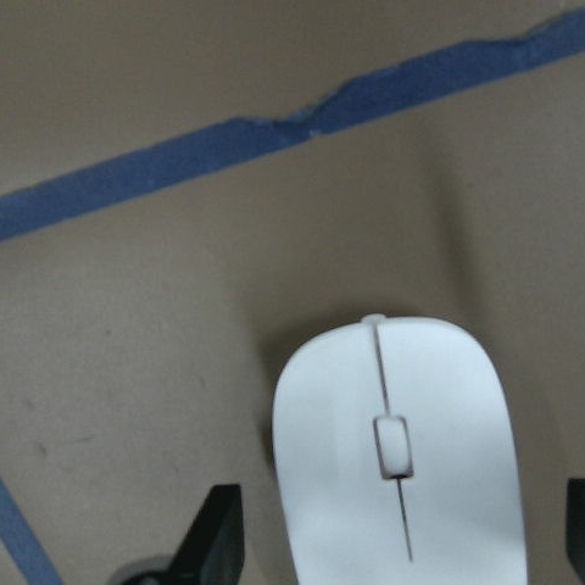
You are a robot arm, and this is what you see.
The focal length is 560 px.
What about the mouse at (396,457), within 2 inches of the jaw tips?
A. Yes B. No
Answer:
A. Yes
